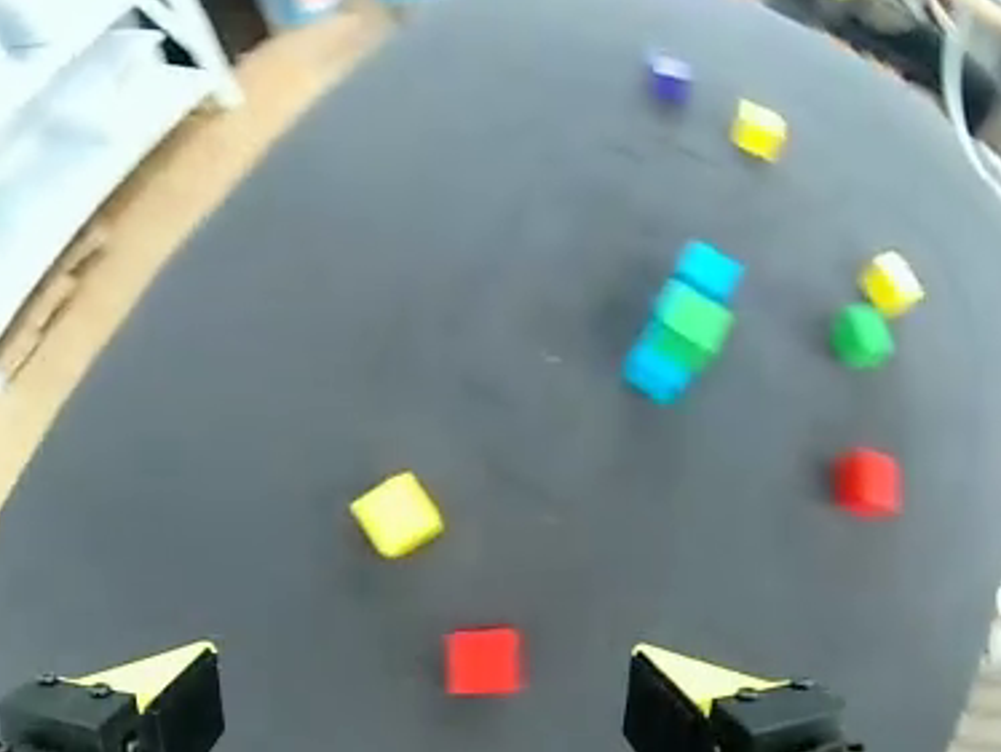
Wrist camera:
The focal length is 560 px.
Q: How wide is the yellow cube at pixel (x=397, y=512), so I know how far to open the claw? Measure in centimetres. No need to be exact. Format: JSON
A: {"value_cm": 4}
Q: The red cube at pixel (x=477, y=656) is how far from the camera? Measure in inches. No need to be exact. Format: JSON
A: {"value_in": 10}
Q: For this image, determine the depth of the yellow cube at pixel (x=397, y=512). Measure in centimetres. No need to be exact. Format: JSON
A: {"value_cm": 28}
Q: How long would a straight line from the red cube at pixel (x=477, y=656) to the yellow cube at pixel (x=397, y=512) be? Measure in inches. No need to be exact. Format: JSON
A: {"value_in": 3}
